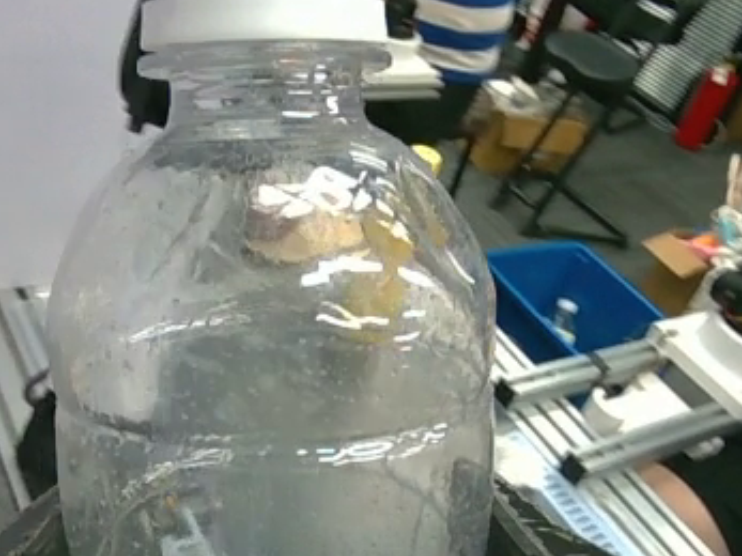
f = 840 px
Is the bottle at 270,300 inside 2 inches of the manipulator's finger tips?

no

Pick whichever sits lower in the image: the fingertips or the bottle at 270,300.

the fingertips

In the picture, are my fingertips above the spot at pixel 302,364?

no

